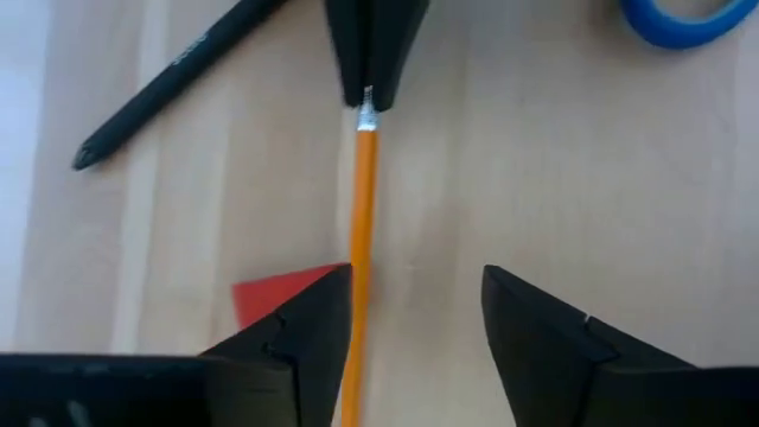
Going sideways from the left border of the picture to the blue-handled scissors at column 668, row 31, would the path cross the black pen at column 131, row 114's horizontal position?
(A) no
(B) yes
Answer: (B) yes
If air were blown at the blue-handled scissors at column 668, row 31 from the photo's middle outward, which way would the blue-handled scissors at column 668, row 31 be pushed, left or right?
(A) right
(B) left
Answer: (A) right
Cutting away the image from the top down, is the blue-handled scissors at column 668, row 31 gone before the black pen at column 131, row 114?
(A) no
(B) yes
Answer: (B) yes
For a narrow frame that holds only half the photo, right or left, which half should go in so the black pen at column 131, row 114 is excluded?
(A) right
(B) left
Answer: (A) right
